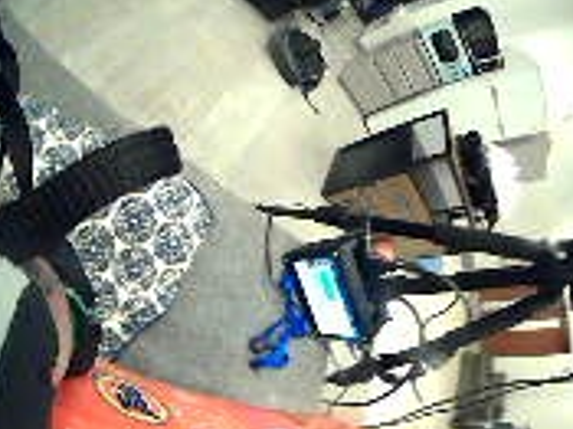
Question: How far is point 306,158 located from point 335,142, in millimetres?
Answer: approx 315mm

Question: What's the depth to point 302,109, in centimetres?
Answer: That's 133.2cm.

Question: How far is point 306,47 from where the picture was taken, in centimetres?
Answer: Depth: 127.8cm.

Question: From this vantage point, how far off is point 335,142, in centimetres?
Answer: I'd say 144.7cm.

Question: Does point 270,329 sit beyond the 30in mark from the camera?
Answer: No.

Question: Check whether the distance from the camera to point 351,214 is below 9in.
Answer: No.

